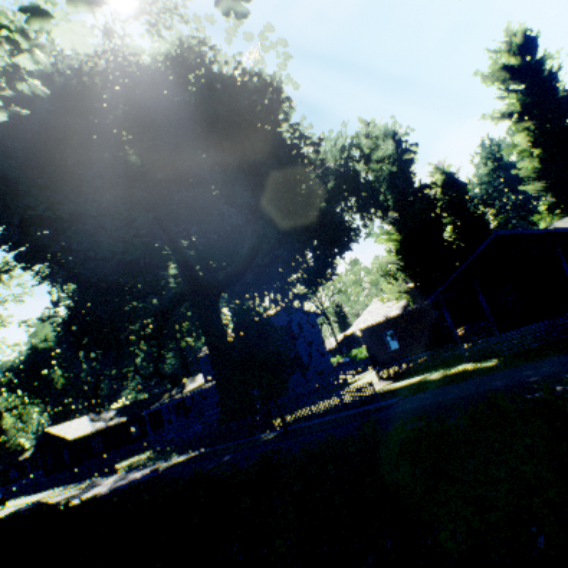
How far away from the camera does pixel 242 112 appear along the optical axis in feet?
88.7

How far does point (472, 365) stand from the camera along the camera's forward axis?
83.9 feet

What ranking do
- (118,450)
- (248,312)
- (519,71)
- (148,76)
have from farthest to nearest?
(118,450)
(519,71)
(148,76)
(248,312)

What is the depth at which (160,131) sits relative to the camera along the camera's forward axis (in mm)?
28341

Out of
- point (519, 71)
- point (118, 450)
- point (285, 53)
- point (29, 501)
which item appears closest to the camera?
point (285, 53)

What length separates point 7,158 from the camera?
75.2ft

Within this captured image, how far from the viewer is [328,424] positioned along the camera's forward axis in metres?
24.1

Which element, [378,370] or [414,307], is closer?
[414,307]

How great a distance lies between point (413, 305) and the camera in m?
34.1

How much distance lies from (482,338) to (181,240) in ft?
89.0

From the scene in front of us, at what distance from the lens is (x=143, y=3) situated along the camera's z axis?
28.5m

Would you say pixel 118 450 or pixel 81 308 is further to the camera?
pixel 118 450

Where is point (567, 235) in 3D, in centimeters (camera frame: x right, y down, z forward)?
(1520, -261, 2301)

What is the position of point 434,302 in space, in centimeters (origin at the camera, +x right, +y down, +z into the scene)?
(1142, 138, 3376)

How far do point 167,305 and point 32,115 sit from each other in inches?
629

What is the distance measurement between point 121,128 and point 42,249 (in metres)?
11.9

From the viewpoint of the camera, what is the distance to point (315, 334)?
54.9 m

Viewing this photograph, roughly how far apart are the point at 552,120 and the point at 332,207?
19.9 metres

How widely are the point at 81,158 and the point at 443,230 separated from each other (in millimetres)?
25969

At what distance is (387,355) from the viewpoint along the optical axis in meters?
37.0

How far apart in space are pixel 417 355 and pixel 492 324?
957cm

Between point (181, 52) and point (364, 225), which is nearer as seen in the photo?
point (181, 52)

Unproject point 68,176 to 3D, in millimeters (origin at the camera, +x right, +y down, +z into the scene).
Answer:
(-10163, -5221, 22949)
